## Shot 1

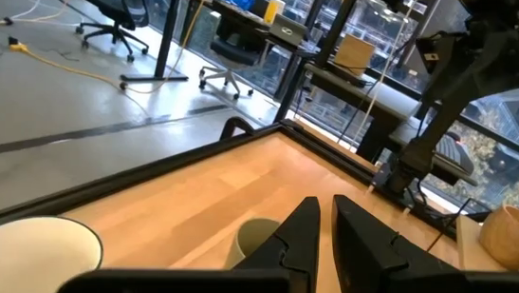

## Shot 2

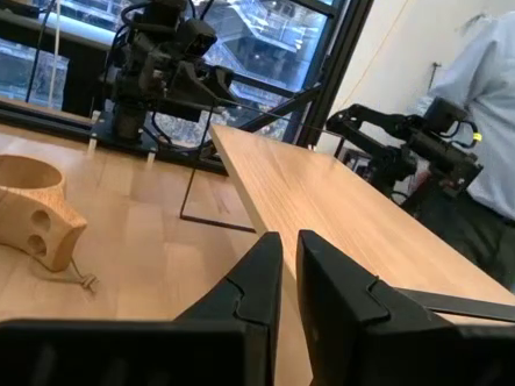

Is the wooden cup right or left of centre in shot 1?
right
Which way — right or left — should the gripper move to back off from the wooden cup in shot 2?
right
